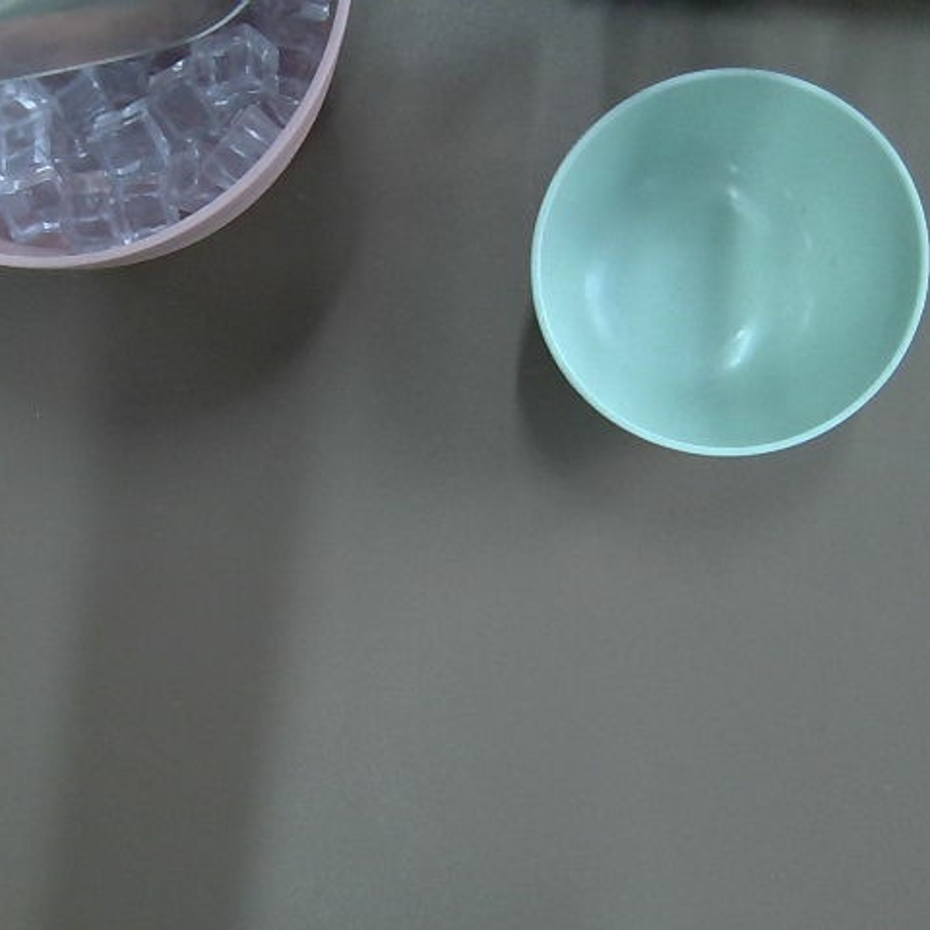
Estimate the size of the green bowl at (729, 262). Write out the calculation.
True span ~ 13.7 cm
Edges: (531, 262), (929, 262)
Apparent span = 929 - 531 = 398 px
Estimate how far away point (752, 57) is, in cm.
37.0
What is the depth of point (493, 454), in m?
0.377
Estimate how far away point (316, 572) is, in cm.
38.2
